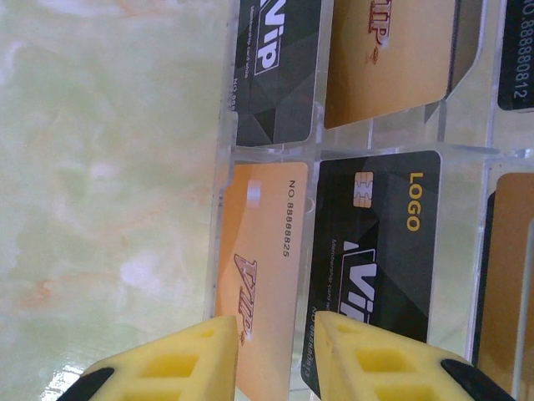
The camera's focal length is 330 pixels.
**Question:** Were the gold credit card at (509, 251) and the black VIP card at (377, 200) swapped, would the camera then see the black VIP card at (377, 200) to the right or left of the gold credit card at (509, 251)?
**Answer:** right

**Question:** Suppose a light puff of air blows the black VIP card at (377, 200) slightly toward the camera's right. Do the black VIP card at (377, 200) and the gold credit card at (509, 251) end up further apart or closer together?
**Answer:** closer together

